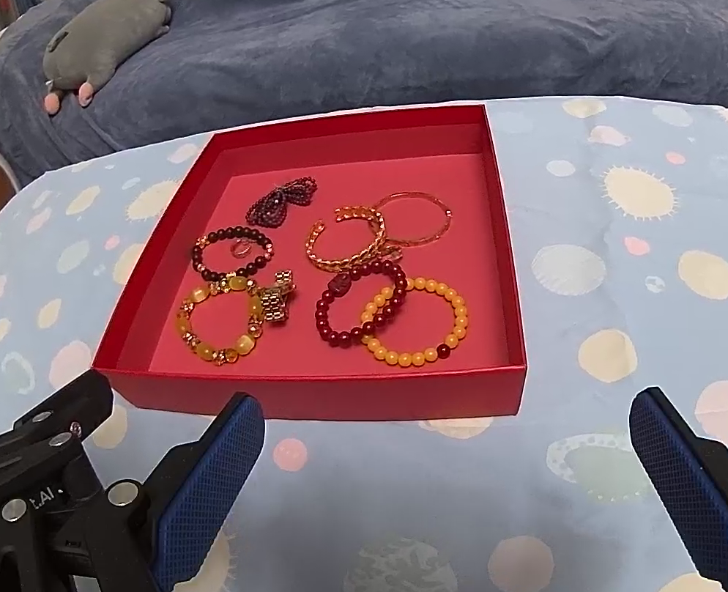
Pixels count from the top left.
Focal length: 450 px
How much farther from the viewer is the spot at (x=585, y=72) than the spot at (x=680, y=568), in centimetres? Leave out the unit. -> 57.2
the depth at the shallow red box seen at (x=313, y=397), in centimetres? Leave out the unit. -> 21.5
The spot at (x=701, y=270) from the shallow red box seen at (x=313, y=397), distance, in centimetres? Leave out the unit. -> 26.0
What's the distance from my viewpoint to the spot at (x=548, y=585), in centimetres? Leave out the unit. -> 16.1
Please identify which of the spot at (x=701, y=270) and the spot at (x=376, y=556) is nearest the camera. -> spot at (x=376, y=556)
